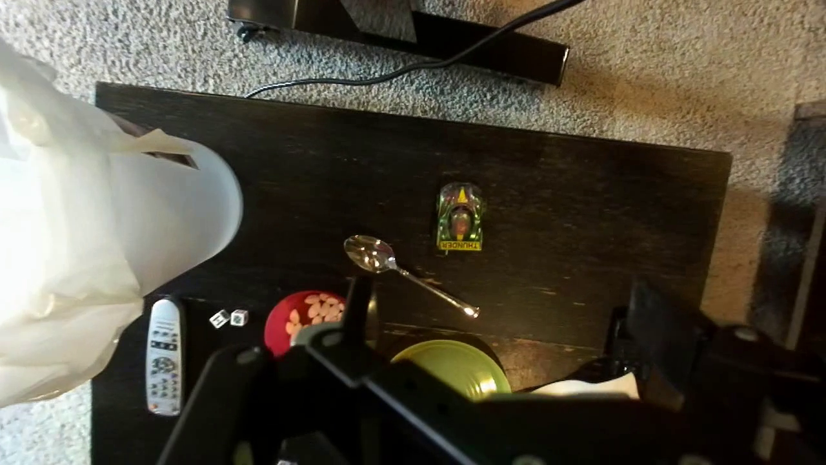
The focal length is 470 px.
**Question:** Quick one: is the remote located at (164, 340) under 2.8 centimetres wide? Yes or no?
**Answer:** No.

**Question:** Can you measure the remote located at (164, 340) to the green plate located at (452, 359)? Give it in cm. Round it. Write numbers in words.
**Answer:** Thirty-eight centimetres.

